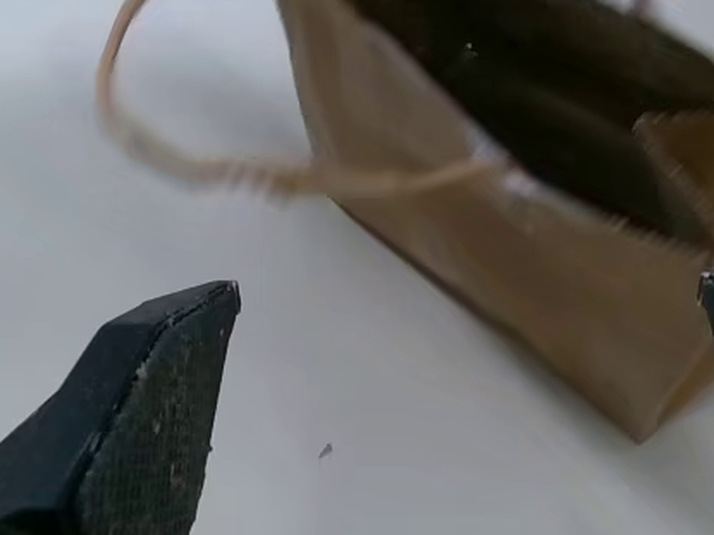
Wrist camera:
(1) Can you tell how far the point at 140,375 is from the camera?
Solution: approximately 0.070 m
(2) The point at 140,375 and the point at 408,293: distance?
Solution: approximately 0.231 m
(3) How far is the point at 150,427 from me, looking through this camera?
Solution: approximately 0.071 m
